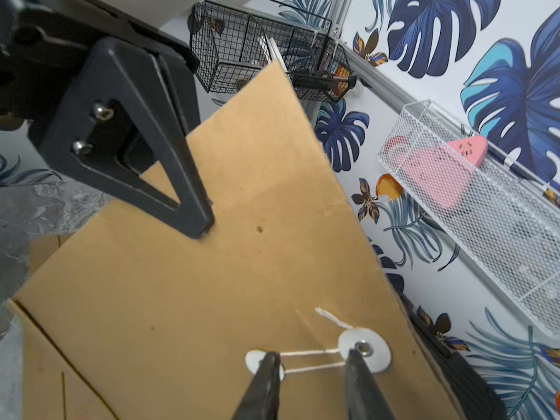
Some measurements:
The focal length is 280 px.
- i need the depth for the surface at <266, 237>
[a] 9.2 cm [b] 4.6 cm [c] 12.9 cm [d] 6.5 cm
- c
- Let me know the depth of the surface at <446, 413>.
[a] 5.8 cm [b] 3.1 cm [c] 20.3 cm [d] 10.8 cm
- d
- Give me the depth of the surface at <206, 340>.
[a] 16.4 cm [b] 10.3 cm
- a
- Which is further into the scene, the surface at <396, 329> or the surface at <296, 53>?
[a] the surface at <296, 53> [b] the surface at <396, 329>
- a
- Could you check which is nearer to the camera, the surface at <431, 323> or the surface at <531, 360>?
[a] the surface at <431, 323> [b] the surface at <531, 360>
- b
